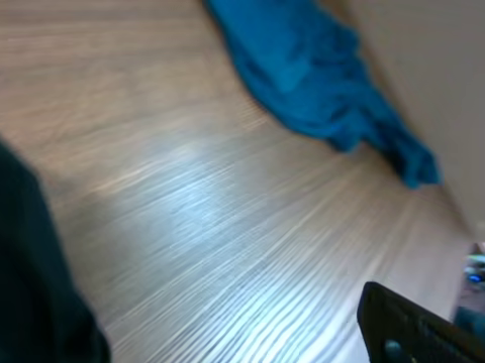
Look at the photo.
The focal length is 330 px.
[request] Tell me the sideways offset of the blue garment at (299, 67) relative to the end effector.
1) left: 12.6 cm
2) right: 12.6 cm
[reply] 2
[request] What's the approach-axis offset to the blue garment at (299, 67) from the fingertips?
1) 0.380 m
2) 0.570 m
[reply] 1
